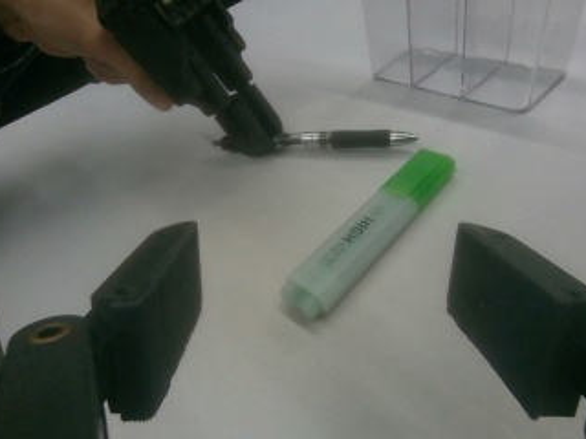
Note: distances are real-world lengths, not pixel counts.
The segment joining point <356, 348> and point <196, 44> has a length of 21 centimetres.
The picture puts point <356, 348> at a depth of 17 centimetres.
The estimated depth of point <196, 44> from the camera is 26 centimetres.
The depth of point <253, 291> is 20 centimetres.
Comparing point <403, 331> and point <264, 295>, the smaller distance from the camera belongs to point <403, 331>.
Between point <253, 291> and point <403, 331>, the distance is 8 centimetres.
